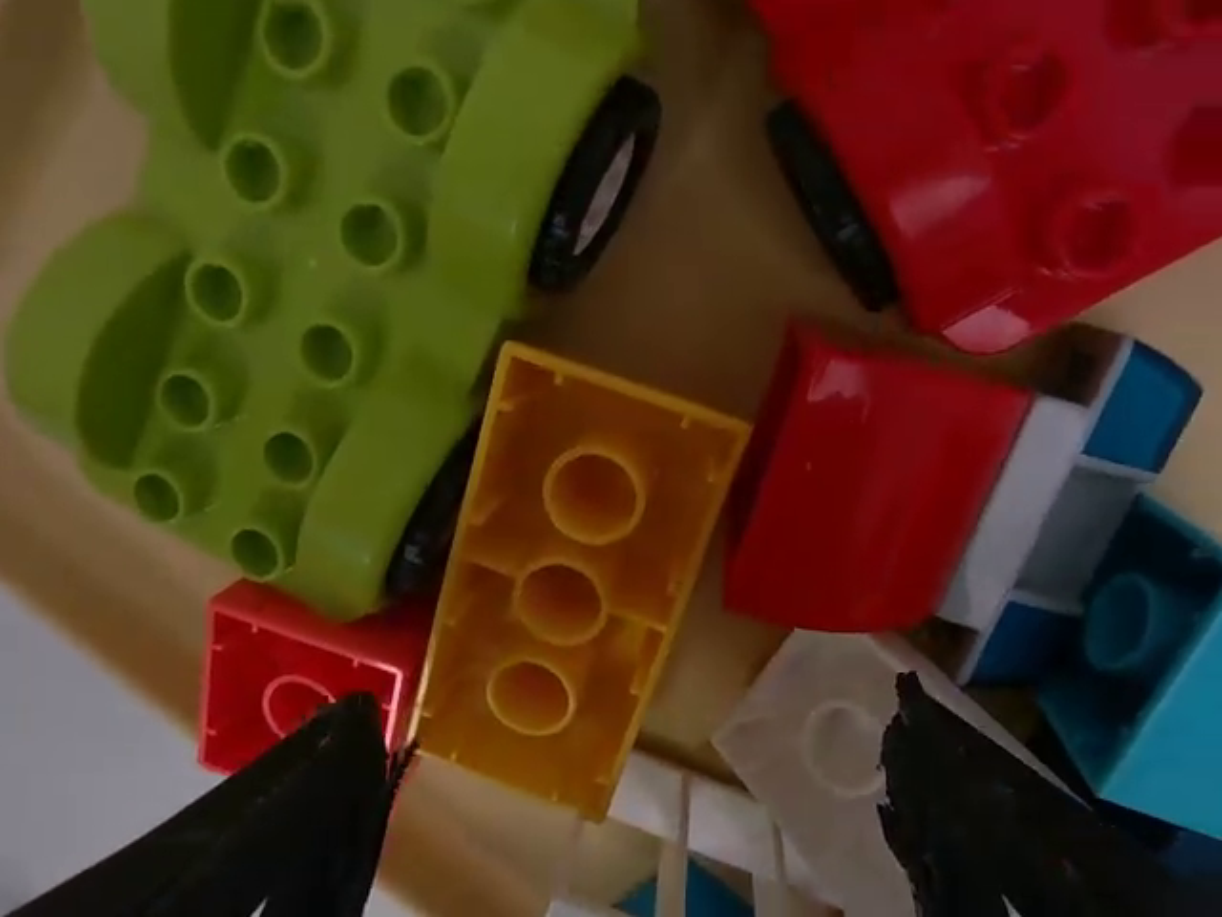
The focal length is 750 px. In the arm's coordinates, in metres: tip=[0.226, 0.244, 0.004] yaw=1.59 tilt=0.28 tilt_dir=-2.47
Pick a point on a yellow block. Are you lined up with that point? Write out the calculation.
Yellow block: pixel (564, 598)
Going straight down, the gripper lands at: (640, 702)
Error right in the image: about -0.011 m
Error up in the image: about 0.014 m
Image right, in the arm's axes = (cos(yaw), sin(yaw)) = (cos(1.59), sin(1.59)) = (-0.019, 1.000)
Image up, in the arm's axes = (-sin(yaw), cos(yaw)) = (-1.000, -0.019)
Move = error right * image right + error up * image up = -0.011 * (-0.019, 1.000) + 0.014 * (-1.000, -0.019) = (-0.014, -0.011) m
Goal = tip + move = (0.226, 0.244) + (-0.014, -0.011) = (0.212, 0.233) m
Distance to move = sqrt((-0.014)^2 + (-0.011)^2) = 0.018 m
Lined up (within 0.02 m)? 0.018 < 0.02, so yes
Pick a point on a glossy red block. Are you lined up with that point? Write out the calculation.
Glossy red block: pixel (869, 480)
Going straight down, the gripper lands at: (640, 702)
Error right in the image: about 0.028 m
Error up in the image: about 0.033 m
Image right, in the arm's axes = (cos(yaw), sin(yaw)) = (cos(1.59), sin(1.59)) = (-0.019, 1.000)
Image up, in the arm's axes = (-sin(yaw), cos(yaw)) = (-1.000, -0.019)
Move = error right * image right + error up * image up = 0.028 * (-0.019, 1.000) + 0.033 * (-1.000, -0.019) = (-0.034, 0.027) m
Goal = tip + move = (0.226, 0.244) + (-0.034, 0.027) = (0.192, 0.271) m
Distance to move = sqrt((-0.034)^2 + 0.027^2) = 0.043 m
Lined up (within 0.02 m)? 0.043 >= 0.02, so no
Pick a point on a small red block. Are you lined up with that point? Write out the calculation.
Small red block: pixel (308, 684)
Going straight down, the gripper lands at: (640, 702)
Error right in the image: about -0.053 m
Error up in the image: about -0.004 m
Image right, in the arm's axes = (cos(yaw), sin(yaw)) = (cos(1.59), sin(1.59)) = (-0.019, 1.000)
Image up, in the arm's axes = (-sin(yaw), cos(yaw)) = (-1.000, -0.019)
Move = error right * image right + error up * image up = -0.053 * (-0.019, 1.000) + (-0.004) * (-1.000, -0.019) = (0.005, -0.053) m
Goal = tip + move = (0.226, 0.244) + (0.005, -0.053) = (0.231, 0.191) m
Distance to move = sqrt(0.005^2 + (-0.053)^2) = 0.053 m
Lined up (within 0.02 m)? 0.053 >= 0.02, so no
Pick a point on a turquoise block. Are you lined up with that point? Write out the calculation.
Turquoise block: pixel (1146, 652)
Going straight down, the gripper lands at: (640, 702)
Error right in the image: about 0.063 m
Error up in the image: about 0.012 m
Image right, in the arm's axes = (cos(yaw), sin(yaw)) = (cos(1.59), sin(1.59)) = (-0.019, 1.000)
Image up, in the arm's axes = (-sin(yaw), cos(yaw)) = (-1.000, -0.019)
Move = error right * image right + error up * image up = 0.063 * (-0.019, 1.000) + 0.012 * (-1.000, -0.019) = (-0.013, 0.063) m
Goal = tip + move = (0.226, 0.244) + (-0.013, 0.063) = (0.213, 0.307) m
Distance to move = sqrt((-0.013)^2 + 0.063^2) = 0.064 m
Lined up (within 0.02 m)? 0.064 >= 0.02, so no
